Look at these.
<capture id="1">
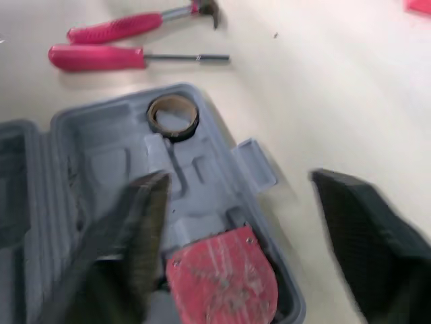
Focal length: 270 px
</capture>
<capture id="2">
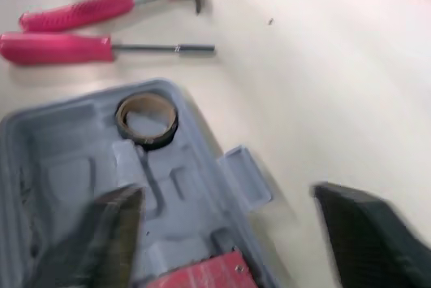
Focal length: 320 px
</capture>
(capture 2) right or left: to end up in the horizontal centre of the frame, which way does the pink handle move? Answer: right
